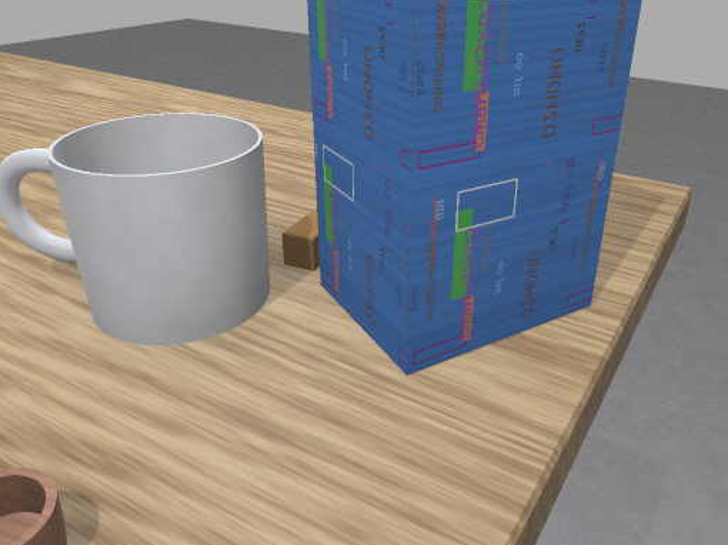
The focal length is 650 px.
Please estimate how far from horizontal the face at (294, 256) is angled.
Approximately 90°.
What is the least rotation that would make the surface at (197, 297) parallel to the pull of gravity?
Approximately 2°.
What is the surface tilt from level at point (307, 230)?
Approximately 2°.
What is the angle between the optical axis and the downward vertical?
Approximately 60°.
